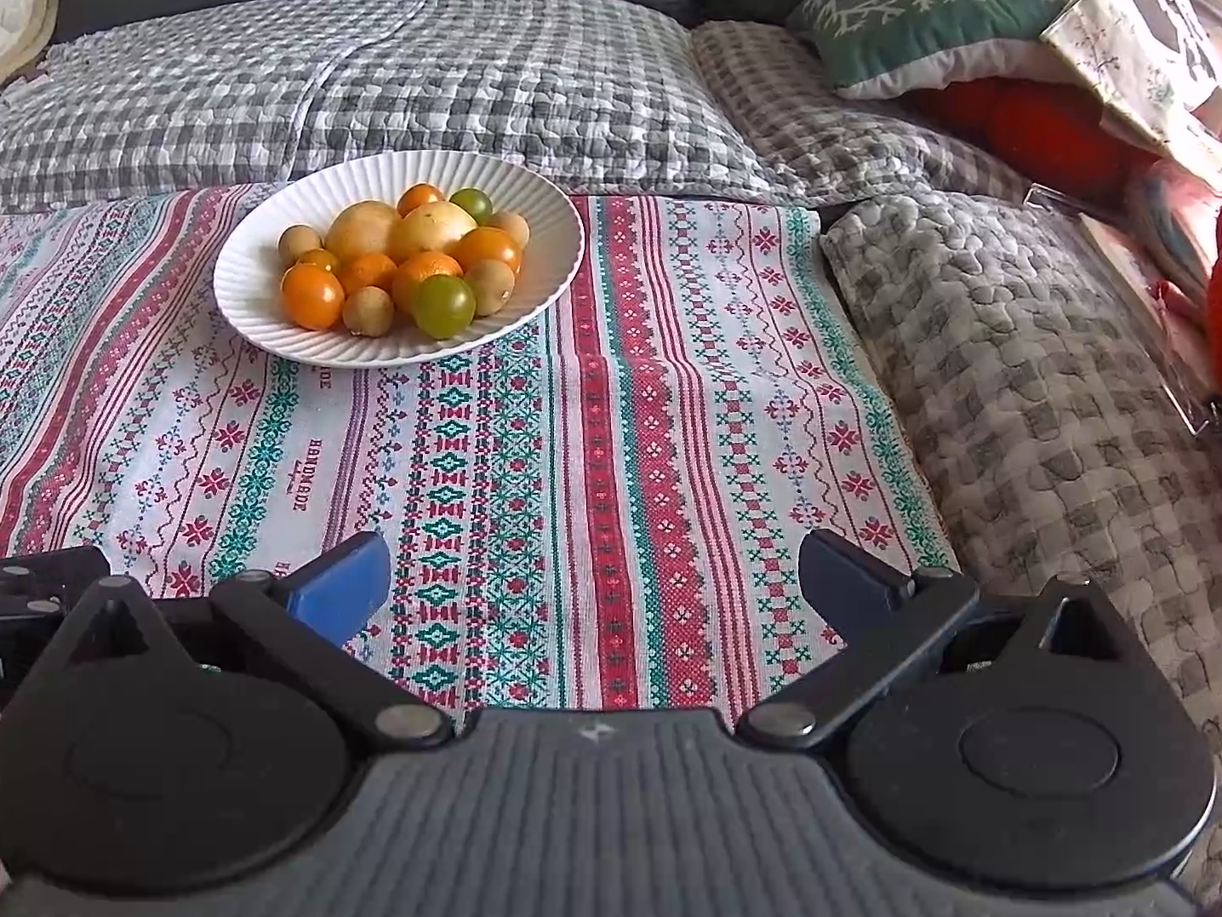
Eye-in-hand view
I'd like to know the width of the green tomato at <445, 304>. Report lengths in meters. Just the number.

0.030

The plate and the green pillow: which is further from the camera?

green pillow

Compute the depth of the green tomato at <445, 304> in camera coordinates. Report lengths in meters. Just the number.

0.284

